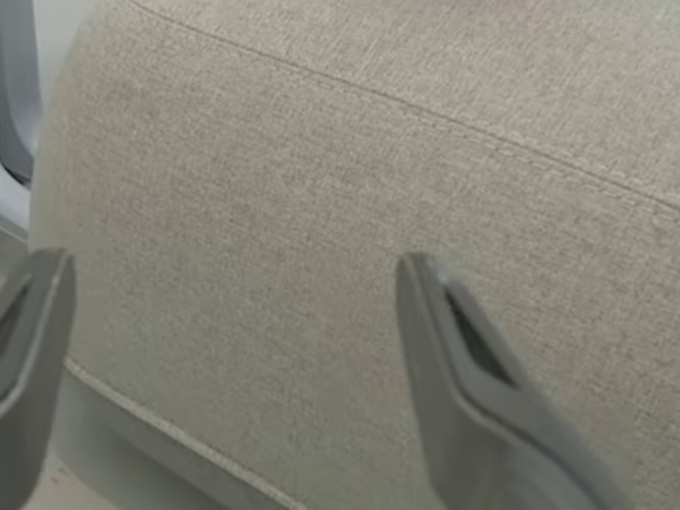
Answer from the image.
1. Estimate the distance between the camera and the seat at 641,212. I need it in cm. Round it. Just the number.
30
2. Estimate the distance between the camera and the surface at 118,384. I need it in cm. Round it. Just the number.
43
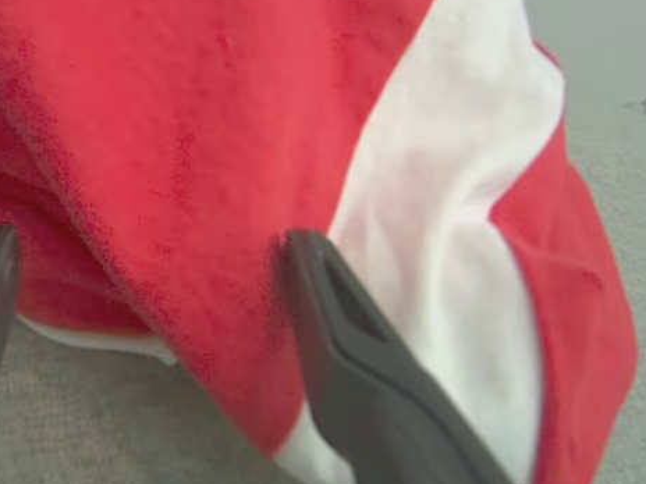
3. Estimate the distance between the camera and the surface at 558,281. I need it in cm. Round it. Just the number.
13
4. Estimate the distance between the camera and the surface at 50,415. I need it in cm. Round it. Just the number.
12
